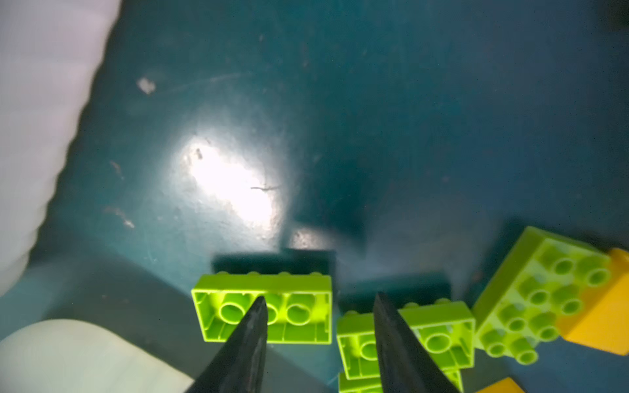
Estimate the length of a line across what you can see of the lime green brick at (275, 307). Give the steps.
True span ≈ 6.4 cm
Opposite edges: (195, 307), (331, 308)
Apparent span = √((331 - 195)² + (308 - 307)²) = 136 px
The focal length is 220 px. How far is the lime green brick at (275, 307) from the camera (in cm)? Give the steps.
Depth = focal length × true span / apparent span = 220 × 6.4 / 136 = 10.4 cm
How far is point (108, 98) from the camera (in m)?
0.086
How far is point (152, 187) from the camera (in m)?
0.098
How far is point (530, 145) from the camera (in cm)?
8.7
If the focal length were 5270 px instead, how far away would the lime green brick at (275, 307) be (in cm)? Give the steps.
Depth = focal length × true span / apparent span = 5270 × 6.4 / 136 = 248.0 cm
